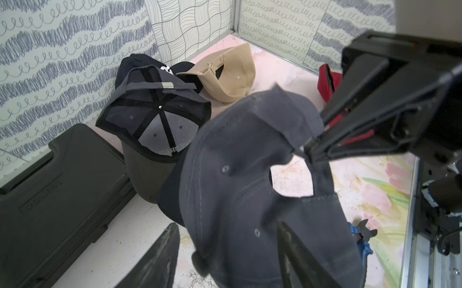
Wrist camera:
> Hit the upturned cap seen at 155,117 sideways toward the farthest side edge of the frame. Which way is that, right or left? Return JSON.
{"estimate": "right"}
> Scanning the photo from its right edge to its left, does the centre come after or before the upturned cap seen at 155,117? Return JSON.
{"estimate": "before"}
